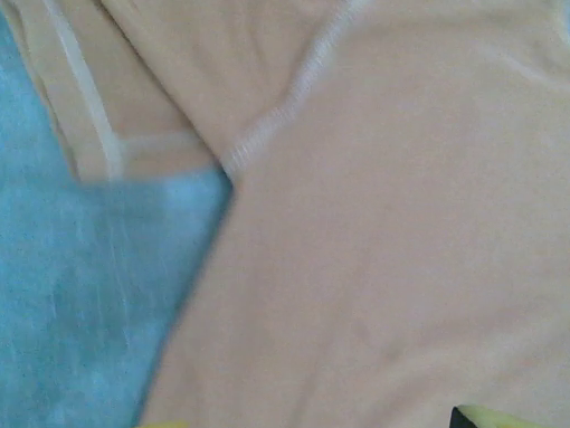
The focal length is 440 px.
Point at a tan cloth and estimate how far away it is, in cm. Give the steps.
Location: (120, 129)
Opposite edges: (53, 118), (138, 57)
Size in pixels = √((138 - 53)² + (118 - 57)²) = 105 px
Physical size ≈ 4.4 cm
Depth = focal length · physical size / size in pixels = 440 · 4.4 / 105 = 18.4 cm
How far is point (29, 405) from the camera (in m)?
0.189
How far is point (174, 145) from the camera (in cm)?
19.6
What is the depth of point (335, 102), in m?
0.222
